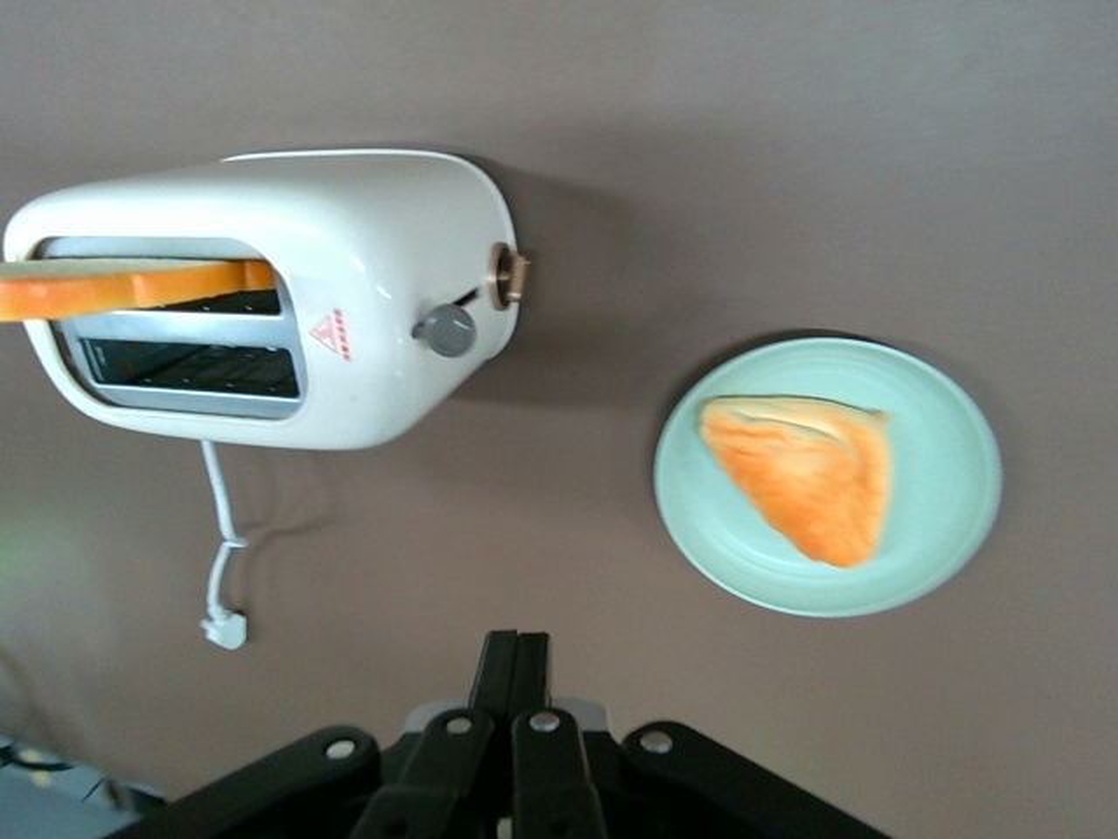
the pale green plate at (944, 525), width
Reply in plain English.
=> The real-world width of the pale green plate at (944, 525) is close to 20.6 centimeters.
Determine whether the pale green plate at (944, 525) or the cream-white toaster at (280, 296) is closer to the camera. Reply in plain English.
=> The nearer to the camera, of the pale green plate at (944, 525) and the cream-white toaster at (280, 296), is the cream-white toaster.
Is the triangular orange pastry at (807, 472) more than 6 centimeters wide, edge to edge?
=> Yes.
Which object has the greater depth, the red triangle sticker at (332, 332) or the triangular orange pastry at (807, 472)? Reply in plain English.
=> Of the red triangle sticker at (332, 332) and the triangular orange pastry at (807, 472), the more distant from the viewpoint is the triangular orange pastry.
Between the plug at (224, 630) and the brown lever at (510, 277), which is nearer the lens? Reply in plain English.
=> Of the brown lever at (510, 277) and the plug at (224, 630), the lower depth value goes to the brown lever.
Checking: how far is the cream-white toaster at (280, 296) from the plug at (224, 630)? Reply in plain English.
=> The distance of the cream-white toaster at (280, 296) from the plug at (224, 630) is about 47.3 centimeters.
